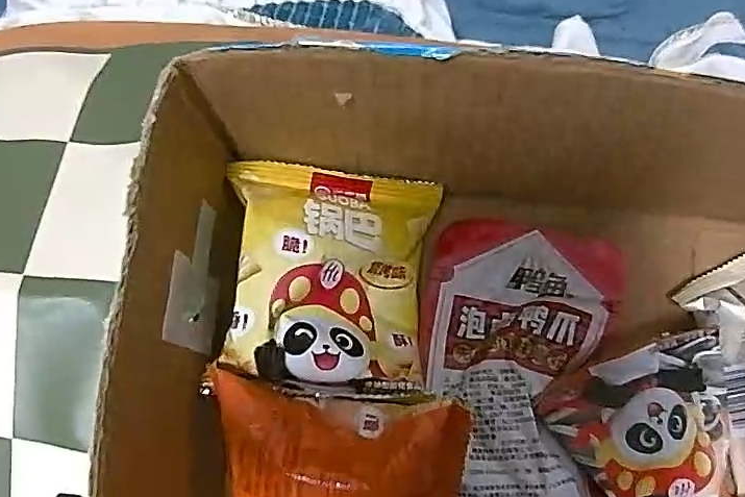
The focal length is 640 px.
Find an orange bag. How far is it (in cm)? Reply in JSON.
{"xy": [343, 481], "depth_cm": 20.1}
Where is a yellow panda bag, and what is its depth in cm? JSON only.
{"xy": [328, 273], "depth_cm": 23.2}
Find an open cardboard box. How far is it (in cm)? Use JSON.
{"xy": [563, 106], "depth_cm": 18.5}
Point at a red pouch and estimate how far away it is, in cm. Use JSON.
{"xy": [515, 324], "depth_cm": 24.7}
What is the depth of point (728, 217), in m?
0.251
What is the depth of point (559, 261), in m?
0.253
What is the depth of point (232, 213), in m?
0.240
